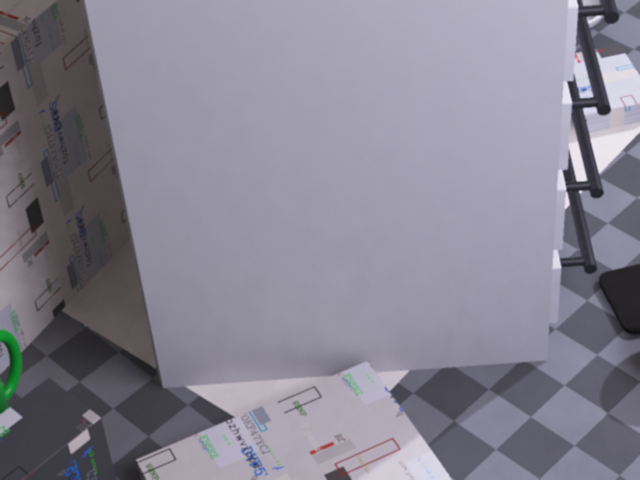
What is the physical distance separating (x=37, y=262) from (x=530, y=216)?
419 millimetres

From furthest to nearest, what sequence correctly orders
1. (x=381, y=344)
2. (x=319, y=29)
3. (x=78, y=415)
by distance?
1. (x=381, y=344)
2. (x=78, y=415)
3. (x=319, y=29)

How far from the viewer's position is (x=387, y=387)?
51.38 inches

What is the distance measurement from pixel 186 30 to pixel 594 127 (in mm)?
568

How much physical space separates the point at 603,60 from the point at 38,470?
27.99 inches

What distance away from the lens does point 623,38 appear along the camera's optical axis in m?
1.612

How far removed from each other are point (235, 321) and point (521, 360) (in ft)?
0.791

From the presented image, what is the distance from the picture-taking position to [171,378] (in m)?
1.311

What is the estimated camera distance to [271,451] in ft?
4.065

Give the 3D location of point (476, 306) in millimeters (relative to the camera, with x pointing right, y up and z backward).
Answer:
(125, -53, -1265)

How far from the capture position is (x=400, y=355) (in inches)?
51.31

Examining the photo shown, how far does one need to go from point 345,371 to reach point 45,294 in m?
0.270

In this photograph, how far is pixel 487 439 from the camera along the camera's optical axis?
1.261 m

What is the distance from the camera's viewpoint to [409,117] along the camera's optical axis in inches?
44.26

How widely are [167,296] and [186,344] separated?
5.8cm

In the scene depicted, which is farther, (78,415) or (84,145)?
(84,145)

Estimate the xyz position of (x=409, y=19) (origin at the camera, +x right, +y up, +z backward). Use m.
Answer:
(0.060, 0.148, -1.064)

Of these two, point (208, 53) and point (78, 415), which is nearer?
point (208, 53)

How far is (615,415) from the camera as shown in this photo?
50.01 inches

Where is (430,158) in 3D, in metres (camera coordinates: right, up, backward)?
(0.080, 0.059, -1.152)

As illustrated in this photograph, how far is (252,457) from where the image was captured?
123.6cm

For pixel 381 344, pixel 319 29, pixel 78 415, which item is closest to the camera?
pixel 319 29
